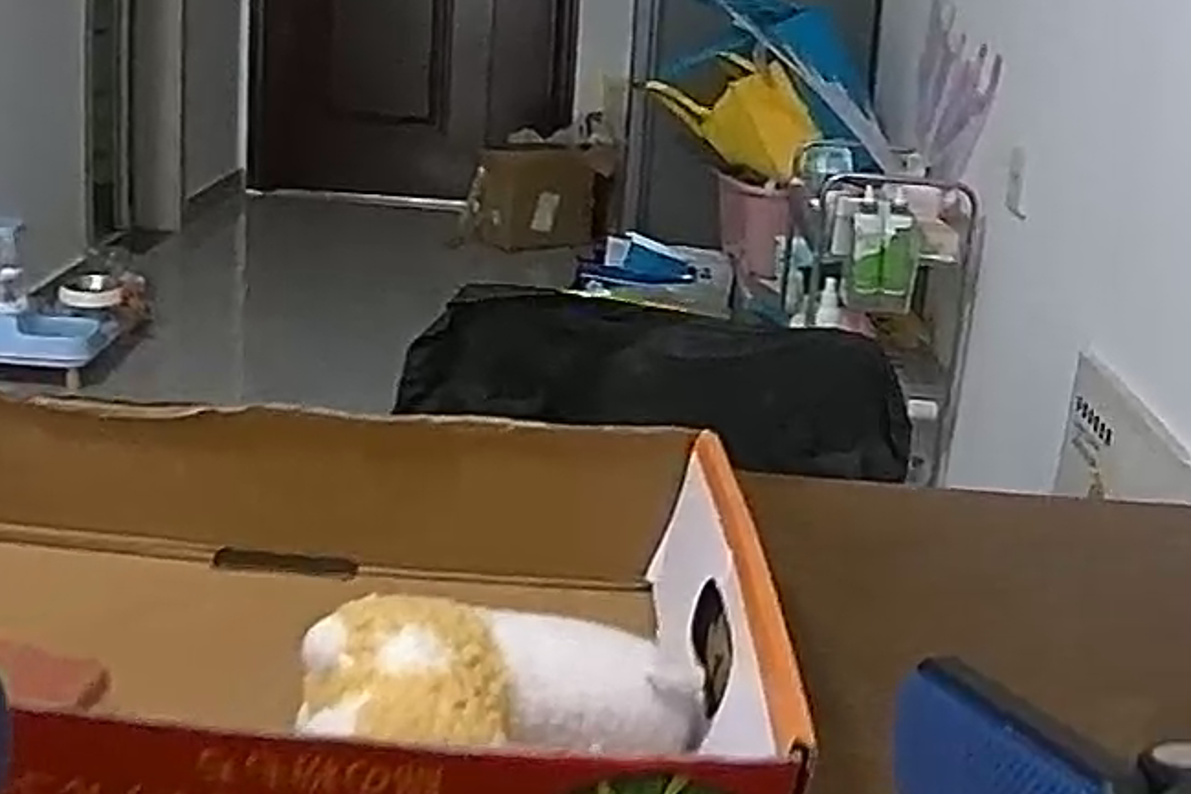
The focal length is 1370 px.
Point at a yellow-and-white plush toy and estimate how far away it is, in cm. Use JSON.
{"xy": [395, 666], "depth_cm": 37.2}
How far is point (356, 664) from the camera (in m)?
0.377
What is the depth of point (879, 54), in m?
2.869
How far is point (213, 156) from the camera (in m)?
4.606
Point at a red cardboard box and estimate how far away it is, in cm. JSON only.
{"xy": [151, 541], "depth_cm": 54.5}
